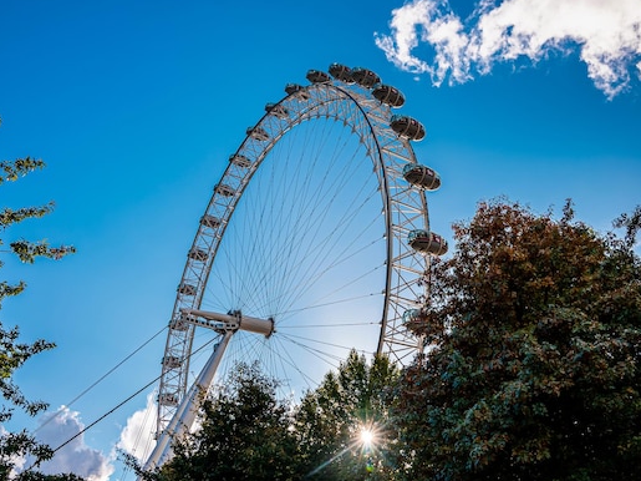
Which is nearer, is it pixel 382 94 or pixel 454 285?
pixel 454 285

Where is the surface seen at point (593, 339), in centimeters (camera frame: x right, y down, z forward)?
(480, 174, 927)

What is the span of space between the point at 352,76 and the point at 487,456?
2449 cm

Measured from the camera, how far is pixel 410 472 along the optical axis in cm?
1063

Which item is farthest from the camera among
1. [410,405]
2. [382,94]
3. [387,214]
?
[382,94]

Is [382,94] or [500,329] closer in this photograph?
[500,329]

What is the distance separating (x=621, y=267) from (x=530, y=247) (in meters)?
2.28

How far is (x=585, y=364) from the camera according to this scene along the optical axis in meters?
8.61

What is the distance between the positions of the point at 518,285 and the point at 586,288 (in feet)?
4.13

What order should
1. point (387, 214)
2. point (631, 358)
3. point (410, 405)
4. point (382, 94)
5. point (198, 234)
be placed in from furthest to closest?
point (198, 234), point (382, 94), point (387, 214), point (410, 405), point (631, 358)

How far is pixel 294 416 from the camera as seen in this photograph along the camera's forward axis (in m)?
18.3

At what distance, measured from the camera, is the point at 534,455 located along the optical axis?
28.0 feet

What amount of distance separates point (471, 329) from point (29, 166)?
10.2m

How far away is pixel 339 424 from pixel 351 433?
866 millimetres

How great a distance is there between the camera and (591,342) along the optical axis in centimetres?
932

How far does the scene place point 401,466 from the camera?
36.9 ft

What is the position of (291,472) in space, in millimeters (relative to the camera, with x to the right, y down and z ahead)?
(-808, 6607, 15329)

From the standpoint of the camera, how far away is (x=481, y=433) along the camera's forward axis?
8.72m

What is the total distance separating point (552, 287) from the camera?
10250mm

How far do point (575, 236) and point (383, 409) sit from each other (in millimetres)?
9184

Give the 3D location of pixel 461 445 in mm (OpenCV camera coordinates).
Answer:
(2324, 3380, 8771)

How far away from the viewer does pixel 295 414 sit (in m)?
18.3

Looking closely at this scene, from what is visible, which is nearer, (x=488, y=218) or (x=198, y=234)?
(x=488, y=218)
